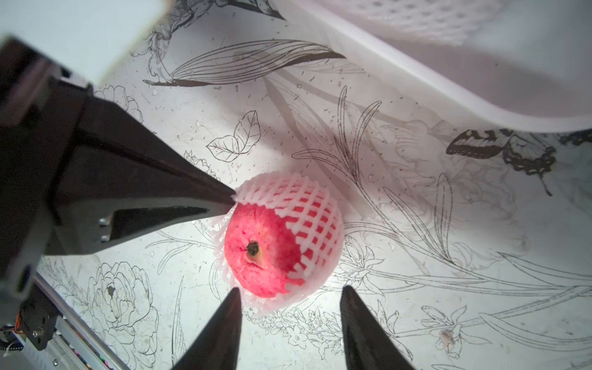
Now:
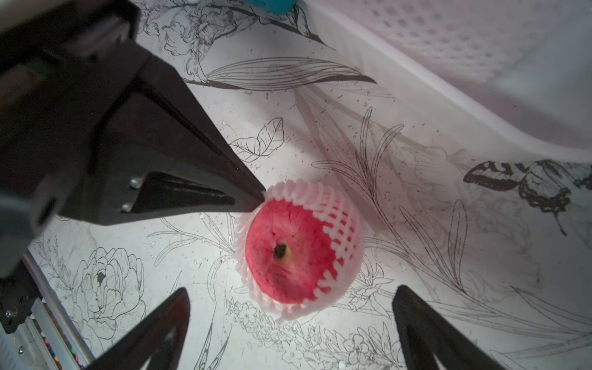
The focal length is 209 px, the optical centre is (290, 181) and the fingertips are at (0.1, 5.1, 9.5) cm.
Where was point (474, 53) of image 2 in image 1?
[444, 16]
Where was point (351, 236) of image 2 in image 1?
[322, 226]
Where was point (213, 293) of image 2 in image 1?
[217, 292]
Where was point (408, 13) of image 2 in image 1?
out of view
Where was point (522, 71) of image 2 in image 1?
[502, 24]
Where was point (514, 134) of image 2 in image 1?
[488, 110]
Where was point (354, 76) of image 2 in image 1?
[324, 53]
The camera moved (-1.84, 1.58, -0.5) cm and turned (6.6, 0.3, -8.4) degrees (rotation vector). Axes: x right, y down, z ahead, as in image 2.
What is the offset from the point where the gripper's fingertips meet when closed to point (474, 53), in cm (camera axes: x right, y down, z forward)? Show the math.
In image 1: (444, 16)
Lens distortion: small
Corrected for the turn = (444, 16) rotated by (-6.6, -0.3, 8.4) degrees = (450, 74)
Disparity in x = 450 - 474 = -24 px
Pixels from centre = 450 - 290 = 160 px
Depth = (focal length · move right - pixels from centre · move ahead) / disparity = (209 · (-1.84) - 160 · (-0.5)) / (-24) = (-384.56 - (-80)) / (-24) = -304.56 / (-24) = 12.7 cm
Right of the camera ≈ 11.2 cm
Down from the camera ≈ -7.3 cm
From the fingertips = (right, down, depth) - fingertips = (11.2, -7.3, 12.7) - (0.1, 5.1, 9.5) = (11.1, -12.4, 3.2) cm
Would closing now pinch that exact spot? no
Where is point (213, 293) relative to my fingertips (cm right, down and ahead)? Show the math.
In image 1: (217, 292)
Lens distortion: small
Corrected for the turn = (217, 292) rotated by (-6.6, -0.3, 8.4) degrees = (192, 312)
Disparity in x = 192 - 213 = -21 px
Pixels from centre = 192 - 290 = -98 px
Depth = (focal length · move right - pixels from centre · move ahead) / disparity = (209 · (-1.84) - (-98) · (-0.5)) / (-21) = (-384.56 - 49) / (-21) = -433.56 / (-21) = 20.6 cm
Right of the camera ≈ -7.6 cm
Down from the camera ≈ 10.3 cm
From the fingertips = (right, down, depth) - fingertips = (-7.6, 10.3, 20.6) - (0.1, 5.1, 9.5) = (-7.7, 5.2, 11.1) cm
Would closing now pinch that exact spot? no
